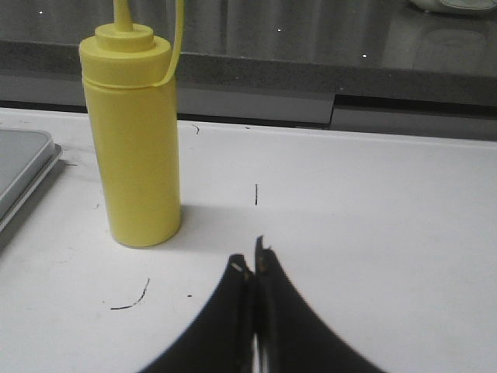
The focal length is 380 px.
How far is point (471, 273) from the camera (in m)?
0.327
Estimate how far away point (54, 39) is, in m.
0.499
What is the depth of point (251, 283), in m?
0.093
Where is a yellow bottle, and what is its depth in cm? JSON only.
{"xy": [128, 64], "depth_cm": 24.0}
